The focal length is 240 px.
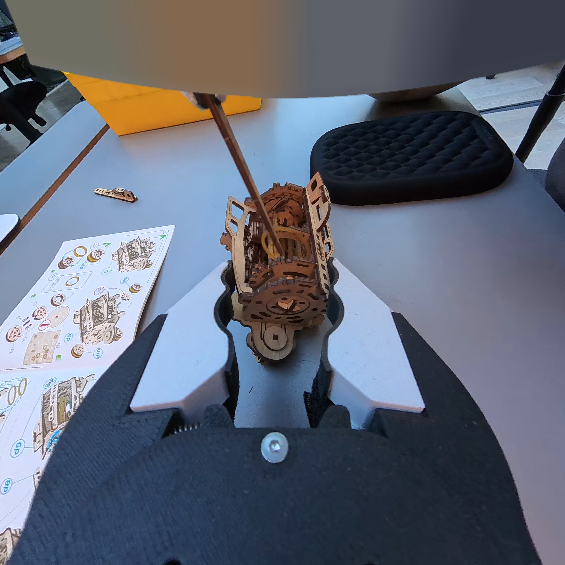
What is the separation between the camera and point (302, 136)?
321 mm

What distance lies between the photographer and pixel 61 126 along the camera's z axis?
20.07 inches

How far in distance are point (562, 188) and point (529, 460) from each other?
0.211 meters

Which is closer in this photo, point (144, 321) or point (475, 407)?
point (475, 407)

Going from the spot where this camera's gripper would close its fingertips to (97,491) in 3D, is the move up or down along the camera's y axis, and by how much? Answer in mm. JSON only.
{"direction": "down", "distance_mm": 54}

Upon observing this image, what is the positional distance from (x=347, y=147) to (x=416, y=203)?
3.89 inches

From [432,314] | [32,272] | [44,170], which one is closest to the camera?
[432,314]

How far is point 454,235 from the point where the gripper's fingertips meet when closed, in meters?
0.152

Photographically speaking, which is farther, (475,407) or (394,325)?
(394,325)

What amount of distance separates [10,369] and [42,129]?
12.294 ft

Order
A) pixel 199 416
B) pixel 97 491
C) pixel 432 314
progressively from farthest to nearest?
1. pixel 432 314
2. pixel 199 416
3. pixel 97 491

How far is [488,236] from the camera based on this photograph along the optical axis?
7.49 inches

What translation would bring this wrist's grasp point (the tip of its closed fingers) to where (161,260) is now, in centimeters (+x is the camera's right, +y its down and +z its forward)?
(-11.9, -0.7, 8.3)

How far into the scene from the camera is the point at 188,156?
0.345m

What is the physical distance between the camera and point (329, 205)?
13.9 centimetres

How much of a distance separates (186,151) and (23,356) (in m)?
0.309

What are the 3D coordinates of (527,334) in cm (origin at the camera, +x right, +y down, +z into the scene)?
(15.3, 3.3, 14.8)

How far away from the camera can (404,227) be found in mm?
210

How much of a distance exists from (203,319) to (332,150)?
0.805 ft

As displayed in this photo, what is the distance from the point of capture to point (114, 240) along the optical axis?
269 millimetres

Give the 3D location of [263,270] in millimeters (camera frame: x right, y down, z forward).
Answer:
(-10, -6, 127)

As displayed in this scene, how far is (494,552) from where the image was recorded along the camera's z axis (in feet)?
0.124

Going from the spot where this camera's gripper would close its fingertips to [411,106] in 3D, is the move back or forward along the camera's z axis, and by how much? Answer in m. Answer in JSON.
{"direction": "forward", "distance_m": 0.161}

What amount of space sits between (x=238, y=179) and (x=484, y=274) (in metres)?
0.264

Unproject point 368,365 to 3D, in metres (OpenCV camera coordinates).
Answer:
(0.026, 0.025, 0.072)

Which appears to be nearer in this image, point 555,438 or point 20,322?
point 555,438

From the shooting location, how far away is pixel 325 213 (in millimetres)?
138
